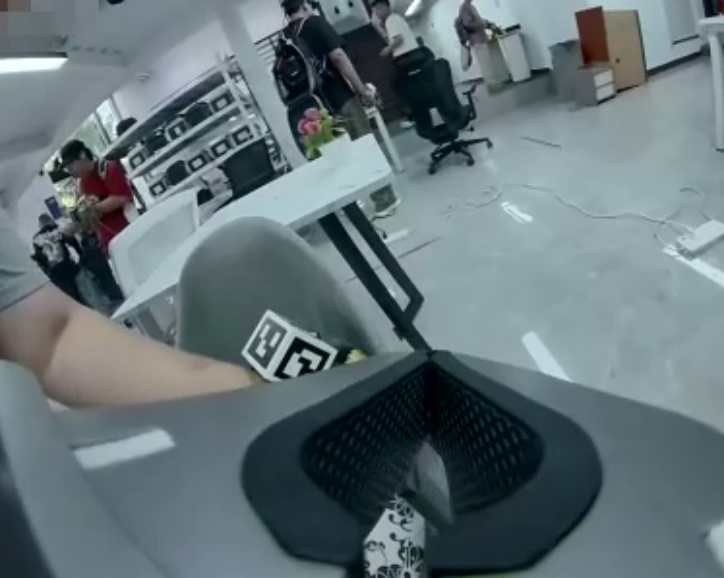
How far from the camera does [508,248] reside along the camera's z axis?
1279mm

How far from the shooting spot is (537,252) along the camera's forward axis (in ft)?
3.79

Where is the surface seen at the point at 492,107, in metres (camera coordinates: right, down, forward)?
(1.672, -2.364, 3.085)

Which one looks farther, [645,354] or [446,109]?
[446,109]

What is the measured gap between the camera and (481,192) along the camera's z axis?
179.9 cm

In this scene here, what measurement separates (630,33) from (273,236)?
3.91 meters

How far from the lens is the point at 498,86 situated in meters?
3.22

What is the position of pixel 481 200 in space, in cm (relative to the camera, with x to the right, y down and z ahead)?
(76.5, -56.1, 172.8)

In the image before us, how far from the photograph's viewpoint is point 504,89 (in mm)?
2976

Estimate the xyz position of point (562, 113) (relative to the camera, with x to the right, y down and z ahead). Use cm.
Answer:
(202.0, -173.6, 215.9)

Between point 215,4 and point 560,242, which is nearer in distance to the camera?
point 560,242

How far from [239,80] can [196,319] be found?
11.952ft

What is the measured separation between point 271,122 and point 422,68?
208.3 centimetres

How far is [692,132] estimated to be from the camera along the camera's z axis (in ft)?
3.12

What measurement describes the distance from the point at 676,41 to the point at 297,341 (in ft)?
16.70

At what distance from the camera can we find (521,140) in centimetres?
213.8

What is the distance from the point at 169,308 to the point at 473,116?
251.3 cm

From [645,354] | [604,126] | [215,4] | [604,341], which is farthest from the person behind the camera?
[215,4]

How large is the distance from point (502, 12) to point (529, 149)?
296.4cm

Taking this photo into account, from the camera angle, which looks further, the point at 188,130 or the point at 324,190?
the point at 188,130

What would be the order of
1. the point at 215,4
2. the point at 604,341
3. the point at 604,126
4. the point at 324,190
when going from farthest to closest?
1. the point at 215,4
2. the point at 604,126
3. the point at 604,341
4. the point at 324,190

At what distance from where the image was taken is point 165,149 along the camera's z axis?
2.89 meters

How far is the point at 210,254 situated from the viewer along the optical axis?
18.99 inches
